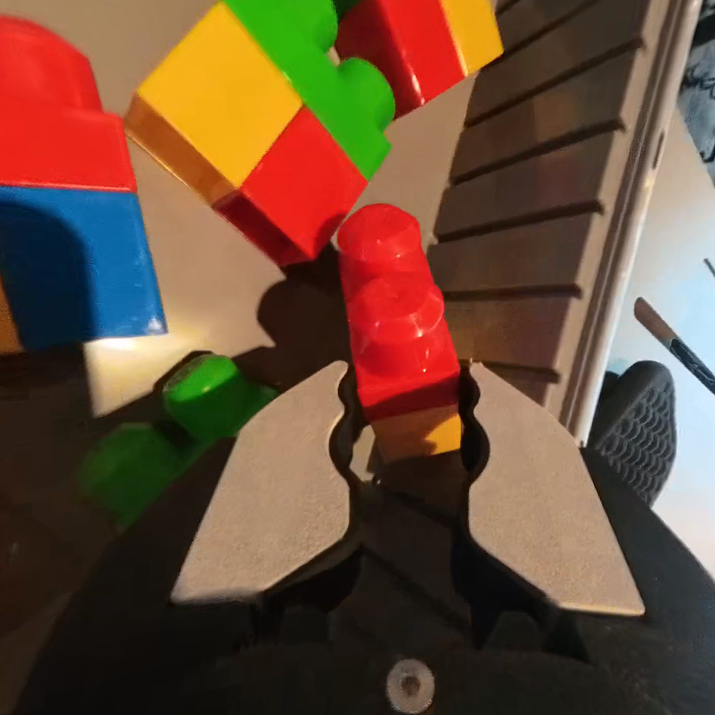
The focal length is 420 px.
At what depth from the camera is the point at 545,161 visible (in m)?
0.172

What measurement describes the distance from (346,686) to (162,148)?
15.6 cm

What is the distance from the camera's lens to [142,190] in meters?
0.156

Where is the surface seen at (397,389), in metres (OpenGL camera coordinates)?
(0.013, -0.010, -0.119)

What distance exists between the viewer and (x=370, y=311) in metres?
0.112

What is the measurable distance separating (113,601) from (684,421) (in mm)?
561

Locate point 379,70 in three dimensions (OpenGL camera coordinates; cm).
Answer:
(1.2, 11.2, -17.6)

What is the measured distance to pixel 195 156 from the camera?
5.46 inches

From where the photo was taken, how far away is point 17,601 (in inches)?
5.66

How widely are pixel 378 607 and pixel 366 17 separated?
0.772 feet

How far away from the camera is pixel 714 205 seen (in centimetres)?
41.4

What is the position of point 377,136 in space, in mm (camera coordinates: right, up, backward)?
(10, 80, -163)

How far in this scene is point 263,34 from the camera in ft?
0.463

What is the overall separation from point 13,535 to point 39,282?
0.086 meters

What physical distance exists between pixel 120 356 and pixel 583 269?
165 millimetres

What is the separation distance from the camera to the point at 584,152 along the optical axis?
158mm

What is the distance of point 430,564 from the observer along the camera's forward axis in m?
0.160
